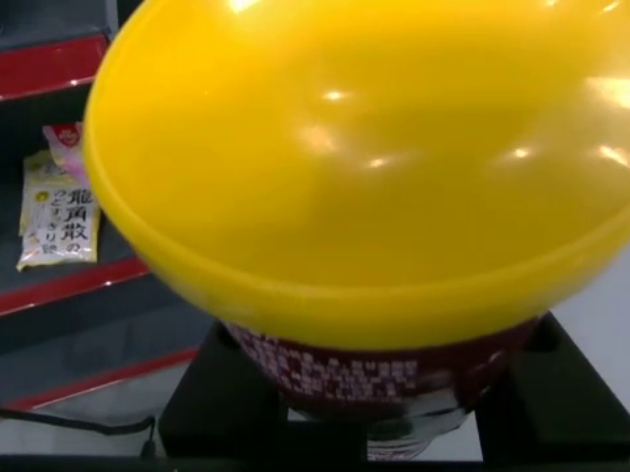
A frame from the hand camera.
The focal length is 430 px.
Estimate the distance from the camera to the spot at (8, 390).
108 centimeters.

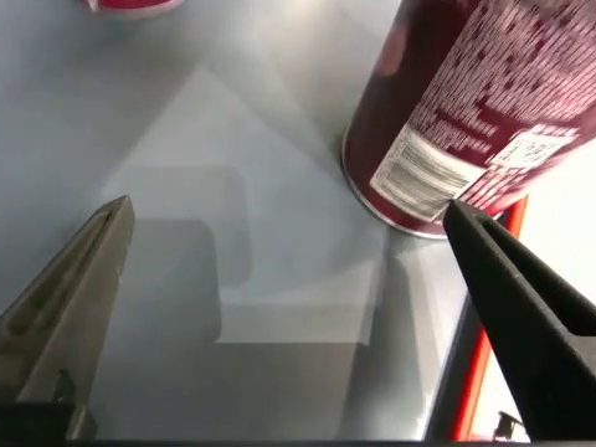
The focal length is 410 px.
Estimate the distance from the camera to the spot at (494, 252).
10 centimeters.

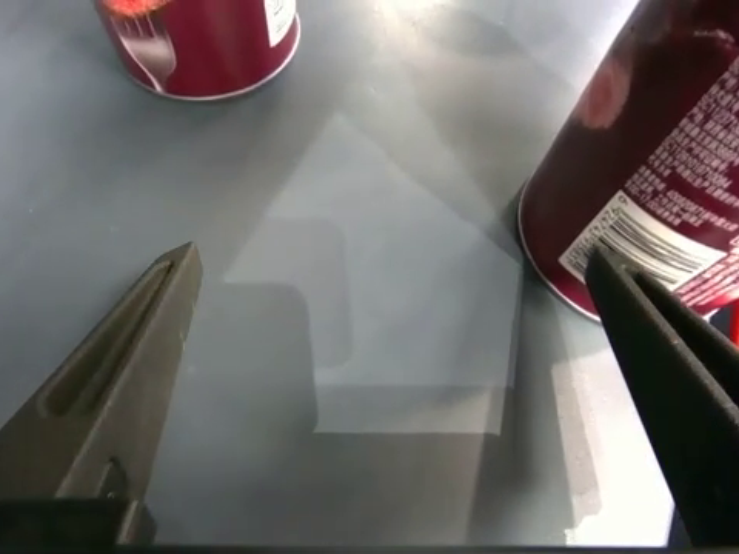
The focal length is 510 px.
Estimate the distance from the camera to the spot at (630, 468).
12 centimeters.

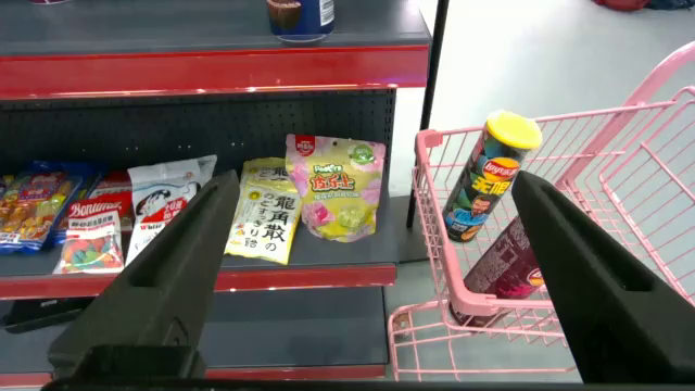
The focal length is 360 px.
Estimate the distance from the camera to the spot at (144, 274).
8 centimeters.

